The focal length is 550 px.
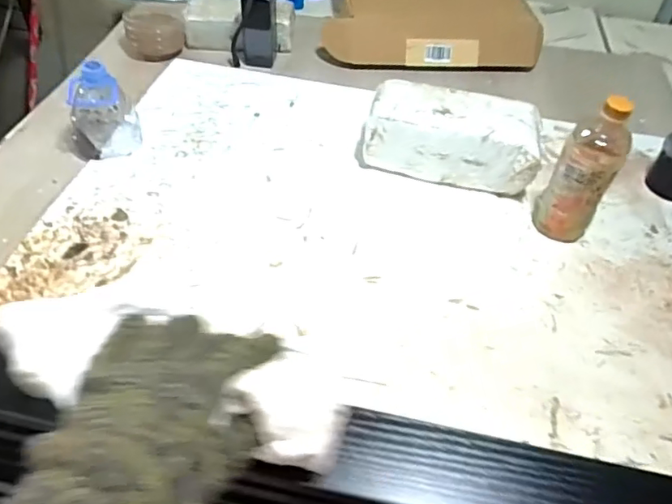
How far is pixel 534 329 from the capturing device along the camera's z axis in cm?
63.8

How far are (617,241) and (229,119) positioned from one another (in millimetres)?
617

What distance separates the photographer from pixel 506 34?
3.432 feet

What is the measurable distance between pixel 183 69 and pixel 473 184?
0.56 meters

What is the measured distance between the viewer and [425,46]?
1.05 m

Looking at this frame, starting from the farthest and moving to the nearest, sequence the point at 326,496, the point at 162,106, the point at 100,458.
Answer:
the point at 162,106, the point at 326,496, the point at 100,458

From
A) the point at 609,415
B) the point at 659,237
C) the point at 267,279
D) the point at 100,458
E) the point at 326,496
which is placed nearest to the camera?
the point at 100,458

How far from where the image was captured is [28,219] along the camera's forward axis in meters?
0.71

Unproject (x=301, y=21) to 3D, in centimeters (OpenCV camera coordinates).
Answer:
(-6.9, -46.6, 111.2)

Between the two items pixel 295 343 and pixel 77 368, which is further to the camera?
pixel 295 343

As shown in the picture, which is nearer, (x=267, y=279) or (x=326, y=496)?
(x=326, y=496)

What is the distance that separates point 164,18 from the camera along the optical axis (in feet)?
3.31

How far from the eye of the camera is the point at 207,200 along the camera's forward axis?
76.5 centimetres

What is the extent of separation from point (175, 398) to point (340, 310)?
0.37 meters

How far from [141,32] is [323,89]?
1.172 ft

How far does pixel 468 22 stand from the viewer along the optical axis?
1.04 m

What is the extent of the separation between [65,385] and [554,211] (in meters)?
0.62

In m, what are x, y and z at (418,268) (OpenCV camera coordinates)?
(0.105, 0.021, 0.696)

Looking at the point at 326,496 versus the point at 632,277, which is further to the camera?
the point at 632,277

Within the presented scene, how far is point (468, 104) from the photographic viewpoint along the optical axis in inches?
30.38

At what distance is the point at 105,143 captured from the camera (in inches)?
32.56

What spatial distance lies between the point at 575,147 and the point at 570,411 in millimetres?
320

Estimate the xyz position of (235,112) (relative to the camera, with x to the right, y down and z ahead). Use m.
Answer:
(-0.167, -0.233, 0.917)
